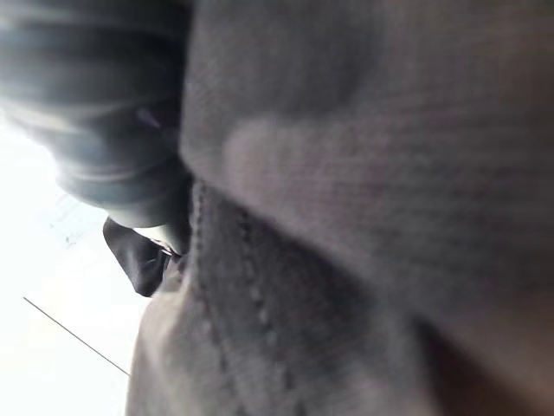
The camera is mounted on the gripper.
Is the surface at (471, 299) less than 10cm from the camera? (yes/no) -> yes
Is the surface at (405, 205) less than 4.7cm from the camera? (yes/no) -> no
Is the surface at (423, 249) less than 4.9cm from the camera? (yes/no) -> no
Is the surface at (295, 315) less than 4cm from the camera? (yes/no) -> no
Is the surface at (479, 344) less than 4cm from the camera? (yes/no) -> no
